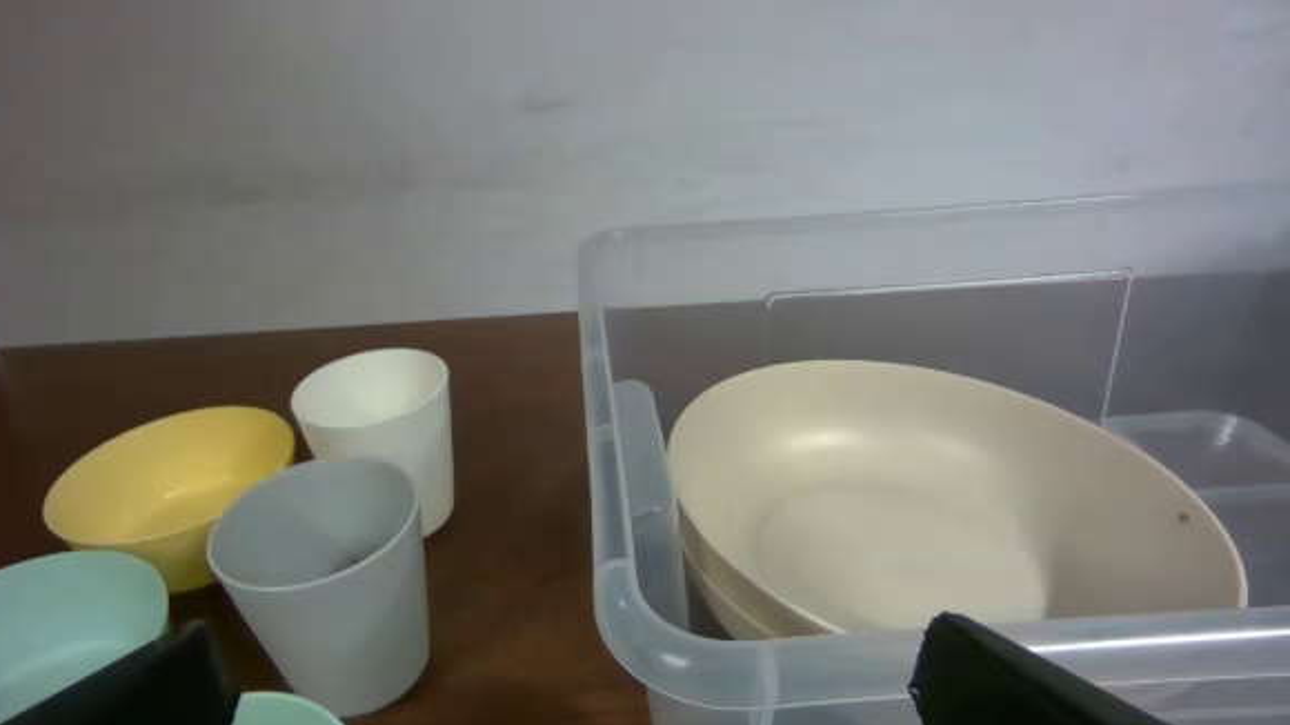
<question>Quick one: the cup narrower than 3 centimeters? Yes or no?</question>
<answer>no</answer>
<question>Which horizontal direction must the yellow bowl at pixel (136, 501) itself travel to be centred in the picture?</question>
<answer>right</answer>
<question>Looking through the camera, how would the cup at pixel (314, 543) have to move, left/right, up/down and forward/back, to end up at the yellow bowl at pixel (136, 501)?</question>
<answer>13.6 centimeters left, then 0.4 centimeters up, then 9.8 centimeters forward</answer>
